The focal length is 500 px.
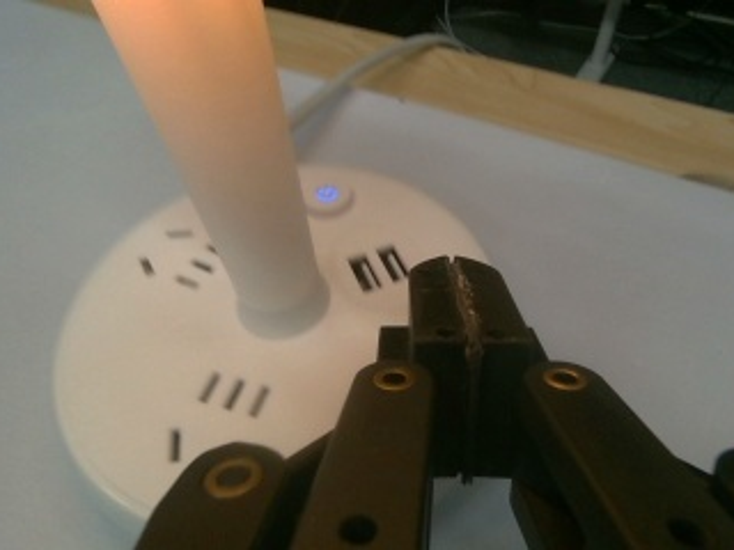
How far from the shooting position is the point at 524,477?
7.4 centimetres

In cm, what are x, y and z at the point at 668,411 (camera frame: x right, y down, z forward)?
(8.7, 4.0, 13.8)

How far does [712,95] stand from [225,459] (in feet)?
5.886

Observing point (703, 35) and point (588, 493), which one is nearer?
point (588, 493)

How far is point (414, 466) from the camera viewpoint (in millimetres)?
54

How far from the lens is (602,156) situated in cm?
21.2

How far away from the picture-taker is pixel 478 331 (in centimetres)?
7.9

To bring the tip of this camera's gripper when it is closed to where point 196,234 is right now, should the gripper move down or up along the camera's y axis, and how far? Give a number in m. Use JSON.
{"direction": "up", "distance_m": 0.018}

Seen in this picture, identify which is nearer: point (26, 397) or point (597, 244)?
point (26, 397)

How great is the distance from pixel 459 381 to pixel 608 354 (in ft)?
0.316

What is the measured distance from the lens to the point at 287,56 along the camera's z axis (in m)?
0.320

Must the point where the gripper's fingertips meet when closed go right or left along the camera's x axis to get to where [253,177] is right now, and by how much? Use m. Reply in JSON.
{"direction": "left", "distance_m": 0.037}

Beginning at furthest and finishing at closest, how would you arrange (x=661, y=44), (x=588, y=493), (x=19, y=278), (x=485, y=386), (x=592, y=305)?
(x=661, y=44) → (x=19, y=278) → (x=592, y=305) → (x=485, y=386) → (x=588, y=493)

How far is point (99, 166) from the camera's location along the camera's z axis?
22.6 centimetres

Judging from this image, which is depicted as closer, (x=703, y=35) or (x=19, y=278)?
(x=19, y=278)

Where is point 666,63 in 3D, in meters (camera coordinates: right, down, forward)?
(0.962, -0.683, 1.529)

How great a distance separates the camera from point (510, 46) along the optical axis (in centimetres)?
161.3

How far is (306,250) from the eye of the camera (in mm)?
115

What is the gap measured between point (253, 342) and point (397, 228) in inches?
2.11

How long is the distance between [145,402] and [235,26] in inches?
3.37

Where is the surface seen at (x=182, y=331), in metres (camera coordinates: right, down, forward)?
(-0.046, 0.014, 0.130)

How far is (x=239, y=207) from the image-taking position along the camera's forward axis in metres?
0.096

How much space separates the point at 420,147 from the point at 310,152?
1.93 inches

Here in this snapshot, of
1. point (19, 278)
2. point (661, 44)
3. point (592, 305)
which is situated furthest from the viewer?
point (661, 44)

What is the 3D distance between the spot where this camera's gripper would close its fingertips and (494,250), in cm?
7.7

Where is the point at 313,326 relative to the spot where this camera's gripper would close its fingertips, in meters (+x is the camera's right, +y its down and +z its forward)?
(-0.030, 0.007, 0.015)

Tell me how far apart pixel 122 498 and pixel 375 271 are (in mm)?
78
